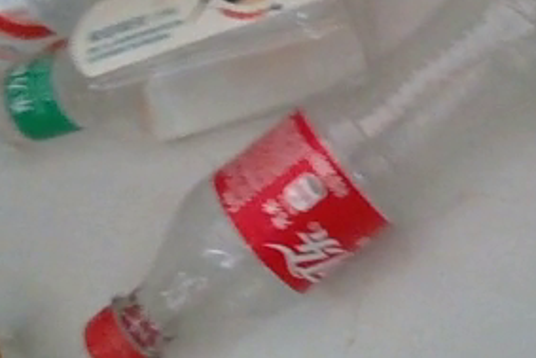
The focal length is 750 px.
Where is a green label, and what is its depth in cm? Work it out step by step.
Position in the image: (29, 95)
Endpoints: (22, 65), (51, 138)
Span in pixels = √((51 − 22)² + (138 − 65)²) = 79 px
Real span ≈ 3.7 cm
Depth = focal length × real span ÷ span in pixels = 750 × 3.7 ÷ 79 = 35.1 cm
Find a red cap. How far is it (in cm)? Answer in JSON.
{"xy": [108, 345], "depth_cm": 29.3}
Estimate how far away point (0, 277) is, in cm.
36.7
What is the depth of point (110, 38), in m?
0.326
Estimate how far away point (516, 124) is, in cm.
32.5
